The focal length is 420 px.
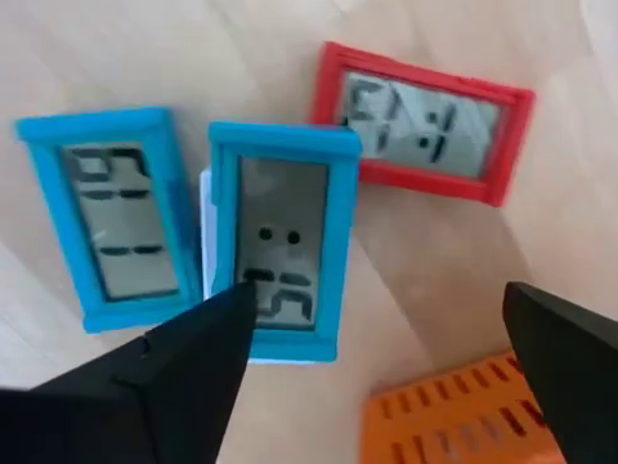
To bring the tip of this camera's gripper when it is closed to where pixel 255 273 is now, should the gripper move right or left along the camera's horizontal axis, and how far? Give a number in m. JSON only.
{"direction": "left", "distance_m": 0.034}

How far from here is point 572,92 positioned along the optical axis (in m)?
0.125

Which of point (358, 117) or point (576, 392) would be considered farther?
point (358, 117)

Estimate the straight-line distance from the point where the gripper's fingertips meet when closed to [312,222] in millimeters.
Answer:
28

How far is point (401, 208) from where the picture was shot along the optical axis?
13.6 centimetres

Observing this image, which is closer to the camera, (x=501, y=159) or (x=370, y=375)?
(x=501, y=159)

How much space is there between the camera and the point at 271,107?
124 mm

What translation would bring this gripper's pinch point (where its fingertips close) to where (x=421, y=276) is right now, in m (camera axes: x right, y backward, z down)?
(0.019, -0.036, -0.002)

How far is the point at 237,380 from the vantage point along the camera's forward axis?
0.097m

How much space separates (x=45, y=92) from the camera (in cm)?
12.1

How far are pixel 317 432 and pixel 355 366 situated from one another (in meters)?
0.034

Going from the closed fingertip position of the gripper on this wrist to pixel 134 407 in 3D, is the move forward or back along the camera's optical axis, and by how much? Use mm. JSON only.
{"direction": "back", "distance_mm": 49}

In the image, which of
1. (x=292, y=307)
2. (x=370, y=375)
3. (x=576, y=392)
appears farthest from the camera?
(x=370, y=375)

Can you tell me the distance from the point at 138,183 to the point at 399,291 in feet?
0.296

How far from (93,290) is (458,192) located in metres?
0.111

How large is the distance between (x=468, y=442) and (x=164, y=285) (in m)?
0.102

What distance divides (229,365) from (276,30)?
89mm

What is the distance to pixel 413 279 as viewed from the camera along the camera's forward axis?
0.474ft

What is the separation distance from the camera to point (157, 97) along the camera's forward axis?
0.399ft

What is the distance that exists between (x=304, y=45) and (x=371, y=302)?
0.086 m

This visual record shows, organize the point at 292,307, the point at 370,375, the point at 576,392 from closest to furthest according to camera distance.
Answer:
the point at 576,392 → the point at 292,307 → the point at 370,375

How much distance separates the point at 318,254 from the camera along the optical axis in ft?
0.359

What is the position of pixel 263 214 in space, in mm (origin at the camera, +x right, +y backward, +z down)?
(-11, -106, -4)

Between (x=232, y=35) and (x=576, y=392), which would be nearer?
(x=576, y=392)

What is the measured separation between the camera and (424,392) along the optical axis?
15.0cm

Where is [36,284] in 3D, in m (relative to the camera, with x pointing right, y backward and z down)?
(-0.085, -0.139, 0.016)

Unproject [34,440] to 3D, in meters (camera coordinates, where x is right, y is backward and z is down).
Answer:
(-0.027, -0.044, 0.021)
